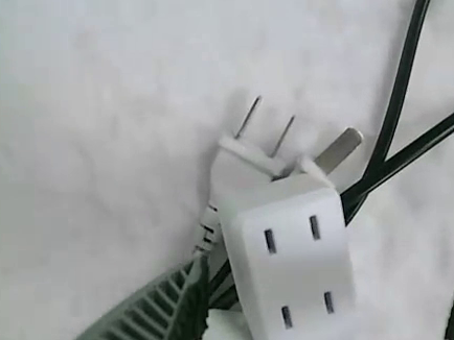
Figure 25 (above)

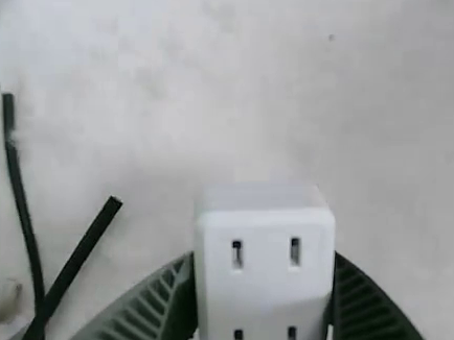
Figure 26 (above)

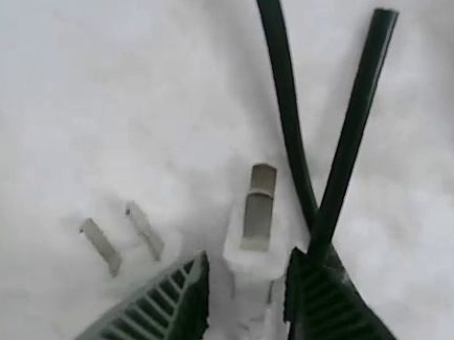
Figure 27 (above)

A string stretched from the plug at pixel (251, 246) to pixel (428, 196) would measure 5.1cm.
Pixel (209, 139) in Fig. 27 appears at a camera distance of 12.0cm.
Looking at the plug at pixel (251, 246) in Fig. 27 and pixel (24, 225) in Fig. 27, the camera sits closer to the plug at pixel (251, 246) in Fig. 27.
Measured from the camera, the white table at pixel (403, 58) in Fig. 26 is 15.3cm away.
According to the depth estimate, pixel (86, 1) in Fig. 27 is 10.9cm from the camera.
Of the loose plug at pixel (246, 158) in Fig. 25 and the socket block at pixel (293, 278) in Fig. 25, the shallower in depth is the socket block.
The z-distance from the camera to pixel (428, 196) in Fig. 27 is 12.4cm.
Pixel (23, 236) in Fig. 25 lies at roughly 17.2cm from the camera.
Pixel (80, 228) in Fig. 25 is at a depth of 16.9cm.
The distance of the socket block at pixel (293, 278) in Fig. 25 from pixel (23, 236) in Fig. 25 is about 10.4cm.
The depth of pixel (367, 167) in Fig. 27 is 12.1cm.
